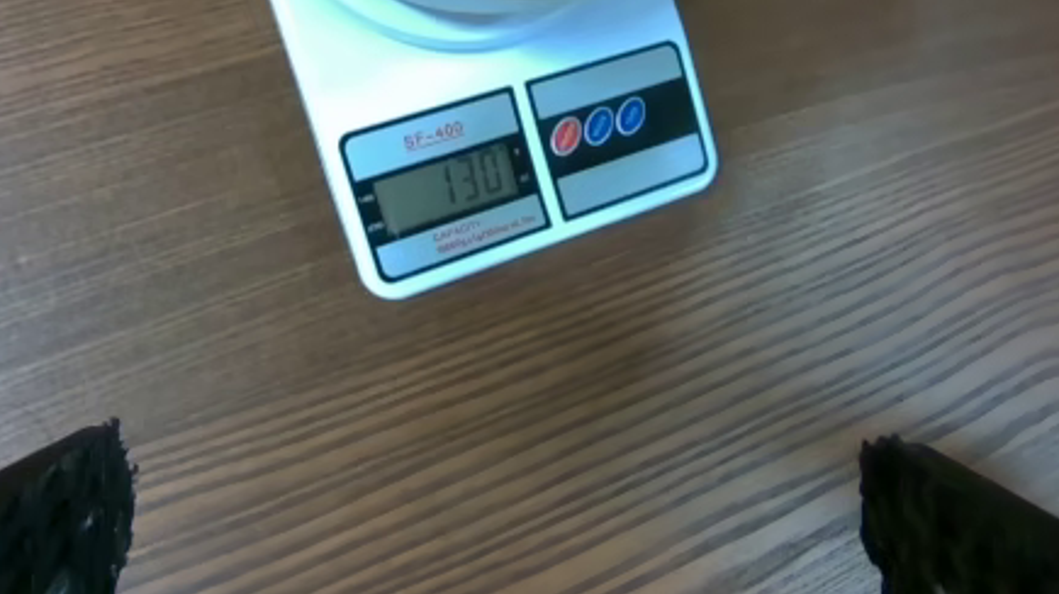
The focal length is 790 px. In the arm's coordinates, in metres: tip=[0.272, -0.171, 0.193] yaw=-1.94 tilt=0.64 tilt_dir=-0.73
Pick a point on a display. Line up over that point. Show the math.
Display: pixel (446, 188)
Going straight down, the gripper lands at: (370, 359)
Error right in the image: about 0.024 m
Error up in the image: about 0.063 m
Image right, in the arm's axes = (cos(yaw), sin(yaw)) = (cos(-1.94), sin(-1.94)) = (-0.361, -0.933)
Image up, in the arm's axes = (-sin(yaw), cos(yaw)) = (0.933, -0.361)
Move = error right * image right + error up * image up = 0.024 * (-0.361, -0.933) + 0.063 * (0.933, -0.361) = (0.050, -0.045) m
Goal = tip + move = (0.272, -0.171) + (0.050, -0.045) = (0.322, -0.216) m
Distance to move = sqrt(0.050^2 + (-0.045)^2) = 0.067 m
Already lined up (within 0.02 m)? 0.067 >= 0.02, so no
